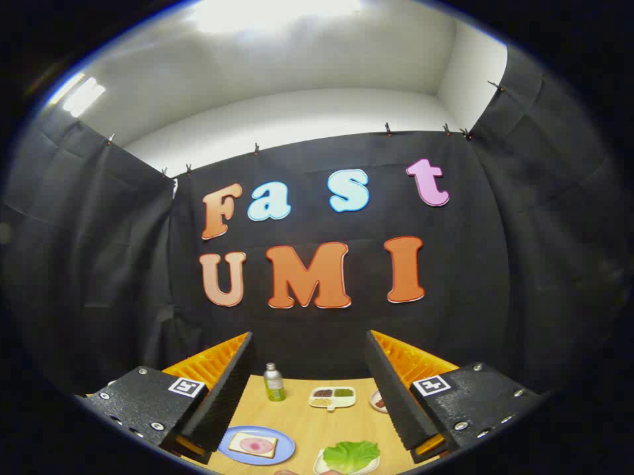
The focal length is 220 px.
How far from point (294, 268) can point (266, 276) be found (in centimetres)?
15.3

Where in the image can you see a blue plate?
[281,454]

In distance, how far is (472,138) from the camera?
39.32 inches

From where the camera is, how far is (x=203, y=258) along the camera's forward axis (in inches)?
43.85

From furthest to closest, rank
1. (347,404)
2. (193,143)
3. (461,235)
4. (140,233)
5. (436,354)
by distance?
1. (193,143)
2. (140,233)
3. (461,235)
4. (436,354)
5. (347,404)

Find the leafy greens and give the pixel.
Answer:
(351,455)

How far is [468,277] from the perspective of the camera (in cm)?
81.0

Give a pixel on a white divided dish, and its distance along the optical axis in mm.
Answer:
[333,396], 578 mm

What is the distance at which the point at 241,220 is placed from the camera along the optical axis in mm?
1117

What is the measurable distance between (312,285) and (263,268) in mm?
259

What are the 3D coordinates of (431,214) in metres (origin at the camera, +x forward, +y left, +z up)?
(0.928, -0.546, 0.129)

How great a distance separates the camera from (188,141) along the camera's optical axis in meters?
1.783

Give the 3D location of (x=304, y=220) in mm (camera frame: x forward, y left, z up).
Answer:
(1036, 61, 97)

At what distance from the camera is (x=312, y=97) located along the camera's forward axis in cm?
177.7

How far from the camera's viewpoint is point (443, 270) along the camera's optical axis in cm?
84.6

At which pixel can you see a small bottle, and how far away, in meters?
[273,382], 0.563 meters

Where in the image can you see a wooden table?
[307, 422]

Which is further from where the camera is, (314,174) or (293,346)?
(314,174)

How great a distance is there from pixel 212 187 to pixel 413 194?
117.8cm

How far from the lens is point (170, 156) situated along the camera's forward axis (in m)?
1.769

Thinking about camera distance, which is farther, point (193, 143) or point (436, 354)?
point (193, 143)

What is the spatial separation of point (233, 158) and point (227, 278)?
88.6 centimetres

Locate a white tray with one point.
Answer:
[321,466]
